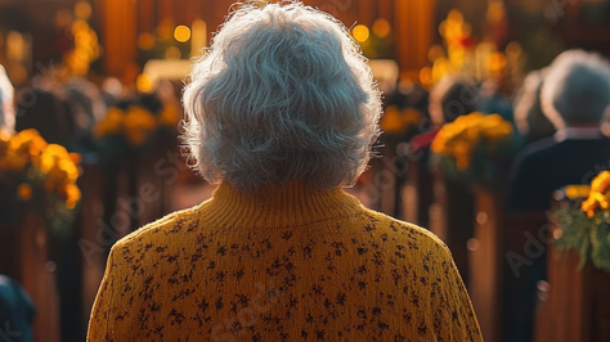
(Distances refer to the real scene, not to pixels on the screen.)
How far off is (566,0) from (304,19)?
12596mm

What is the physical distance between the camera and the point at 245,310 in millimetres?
1328

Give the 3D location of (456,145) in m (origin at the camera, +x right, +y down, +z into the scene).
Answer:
(0.66, -0.11, 3.95)

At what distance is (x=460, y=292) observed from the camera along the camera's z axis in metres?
1.43

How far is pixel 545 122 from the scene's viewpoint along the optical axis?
4.70m

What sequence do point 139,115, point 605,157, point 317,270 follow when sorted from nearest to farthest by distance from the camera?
point 317,270 → point 605,157 → point 139,115

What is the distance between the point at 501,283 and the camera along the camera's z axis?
3.56m

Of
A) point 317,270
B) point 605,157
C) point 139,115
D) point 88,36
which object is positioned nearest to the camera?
point 317,270

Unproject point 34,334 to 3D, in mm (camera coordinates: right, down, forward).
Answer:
(-964, 582, 3218)

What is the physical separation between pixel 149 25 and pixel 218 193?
12.8 meters

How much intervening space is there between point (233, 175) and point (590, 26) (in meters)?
12.4

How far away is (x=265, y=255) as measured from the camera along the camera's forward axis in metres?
1.34

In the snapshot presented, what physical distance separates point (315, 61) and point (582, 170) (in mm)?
2250

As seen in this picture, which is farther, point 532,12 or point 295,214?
point 532,12

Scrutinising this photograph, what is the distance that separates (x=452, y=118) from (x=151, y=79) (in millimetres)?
6786

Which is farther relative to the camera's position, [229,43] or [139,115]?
[139,115]

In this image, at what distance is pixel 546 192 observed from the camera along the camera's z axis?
345cm

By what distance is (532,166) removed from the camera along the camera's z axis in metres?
3.43

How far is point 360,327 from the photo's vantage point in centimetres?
134

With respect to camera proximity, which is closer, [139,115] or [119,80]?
[139,115]

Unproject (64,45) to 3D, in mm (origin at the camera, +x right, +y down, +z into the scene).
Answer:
(-3481, -1818, 12887)

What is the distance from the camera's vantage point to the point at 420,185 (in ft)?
17.1

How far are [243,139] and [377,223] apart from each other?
24 cm
